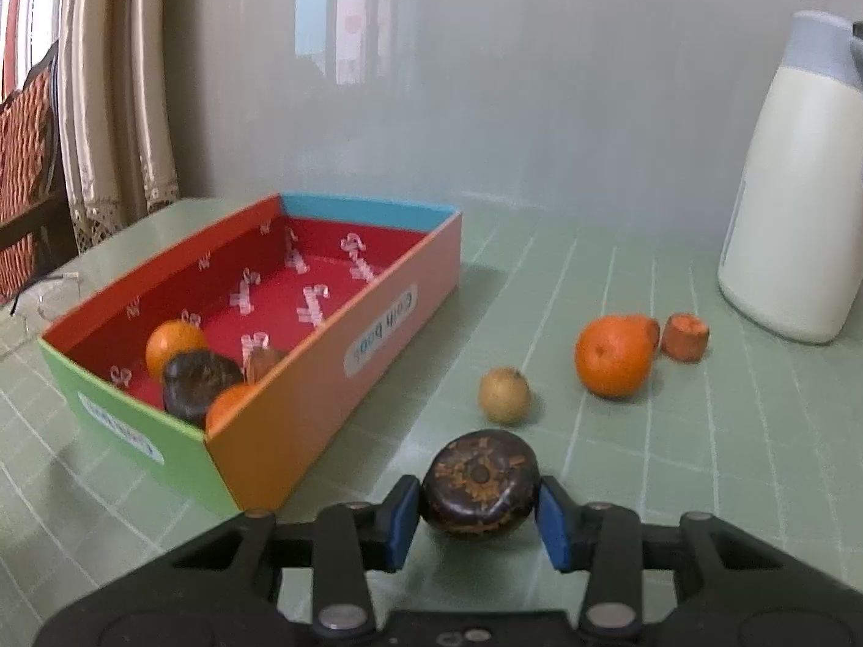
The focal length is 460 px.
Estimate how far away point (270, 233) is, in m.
0.332
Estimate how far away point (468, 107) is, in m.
0.412
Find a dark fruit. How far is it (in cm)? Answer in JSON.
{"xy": [481, 485], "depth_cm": 12.7}
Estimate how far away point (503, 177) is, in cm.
44.5
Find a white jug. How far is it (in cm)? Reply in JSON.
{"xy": [820, 176], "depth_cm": 22.7}
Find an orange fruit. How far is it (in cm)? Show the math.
Position in the image: (613, 350)
Opposite edges: (616, 315), (616, 397)
Span in pixels = 397 - 315 = 82 px
Real span ≈ 4.2 cm
Depth = focal length × real span / span in pixels = 460 × 4.2 / 82 = 23.6 cm
